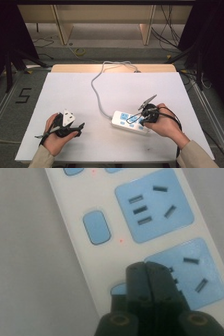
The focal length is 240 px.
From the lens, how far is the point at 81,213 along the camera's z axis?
0.431ft

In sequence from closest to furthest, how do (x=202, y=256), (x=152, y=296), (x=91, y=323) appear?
1. (x=152, y=296)
2. (x=202, y=256)
3. (x=91, y=323)

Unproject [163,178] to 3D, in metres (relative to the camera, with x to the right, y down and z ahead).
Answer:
(0.028, -0.040, 0.129)

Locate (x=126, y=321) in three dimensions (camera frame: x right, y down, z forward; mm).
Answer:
(4, 20, 69)

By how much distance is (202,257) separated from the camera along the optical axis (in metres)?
0.121

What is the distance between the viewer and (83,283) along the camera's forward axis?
154 millimetres

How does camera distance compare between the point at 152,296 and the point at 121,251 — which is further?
the point at 121,251

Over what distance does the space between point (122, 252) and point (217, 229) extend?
6.8 cm

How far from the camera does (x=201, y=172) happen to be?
0.512 ft

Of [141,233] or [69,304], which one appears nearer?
[141,233]

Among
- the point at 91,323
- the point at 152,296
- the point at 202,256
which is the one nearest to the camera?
the point at 152,296

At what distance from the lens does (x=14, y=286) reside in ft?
0.517

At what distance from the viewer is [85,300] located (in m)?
0.152

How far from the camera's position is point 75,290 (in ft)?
0.504

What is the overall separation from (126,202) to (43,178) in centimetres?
7.0

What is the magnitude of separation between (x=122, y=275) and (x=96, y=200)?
0.142 feet

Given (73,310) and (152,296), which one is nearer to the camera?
(152,296)

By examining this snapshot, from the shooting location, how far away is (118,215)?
0.422 feet

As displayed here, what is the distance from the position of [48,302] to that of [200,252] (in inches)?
3.87

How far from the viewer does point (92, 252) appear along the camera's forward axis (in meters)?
0.128

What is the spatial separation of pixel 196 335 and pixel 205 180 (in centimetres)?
12.3

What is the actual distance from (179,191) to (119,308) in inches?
3.05

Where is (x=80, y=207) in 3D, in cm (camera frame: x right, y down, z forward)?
(-1.7, -2.4, 13.2)
